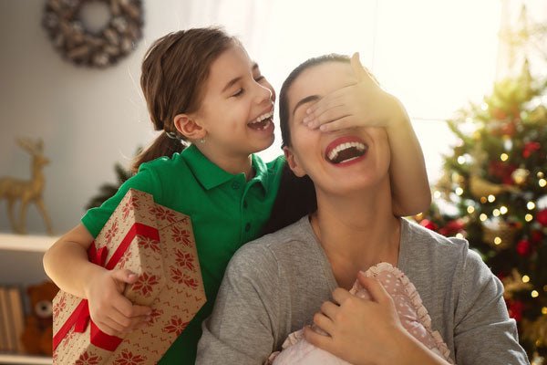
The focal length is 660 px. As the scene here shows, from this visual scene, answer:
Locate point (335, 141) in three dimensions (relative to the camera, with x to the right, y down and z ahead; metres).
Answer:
(0.13, -0.08, 1.33)

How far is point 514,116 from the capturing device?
296 cm

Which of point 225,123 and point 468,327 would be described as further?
point 225,123

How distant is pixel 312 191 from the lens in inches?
66.4

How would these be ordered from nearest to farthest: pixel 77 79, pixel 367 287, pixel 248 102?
pixel 367 287, pixel 248 102, pixel 77 79

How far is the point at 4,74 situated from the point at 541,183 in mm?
3158

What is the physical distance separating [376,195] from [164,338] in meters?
0.53

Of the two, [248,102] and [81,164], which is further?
[81,164]

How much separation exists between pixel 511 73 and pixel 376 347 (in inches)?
133

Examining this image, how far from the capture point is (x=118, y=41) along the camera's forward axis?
13.8 ft

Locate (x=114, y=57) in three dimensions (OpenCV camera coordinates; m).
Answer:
(-1.01, -0.79, 4.19)

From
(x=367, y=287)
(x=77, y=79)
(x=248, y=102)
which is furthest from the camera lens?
(x=77, y=79)

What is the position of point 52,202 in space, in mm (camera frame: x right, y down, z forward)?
(-1387, 123, 4156)

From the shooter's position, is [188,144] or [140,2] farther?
[140,2]

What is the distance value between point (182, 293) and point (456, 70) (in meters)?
3.65

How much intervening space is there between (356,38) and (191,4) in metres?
1.09

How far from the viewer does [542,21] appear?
434 centimetres

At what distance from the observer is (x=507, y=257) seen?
9.45 feet

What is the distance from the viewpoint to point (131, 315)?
1106 mm

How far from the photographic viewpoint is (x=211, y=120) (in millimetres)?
1698

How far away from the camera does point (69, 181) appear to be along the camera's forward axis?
418 cm

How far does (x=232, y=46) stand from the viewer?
175 cm

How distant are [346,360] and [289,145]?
513mm
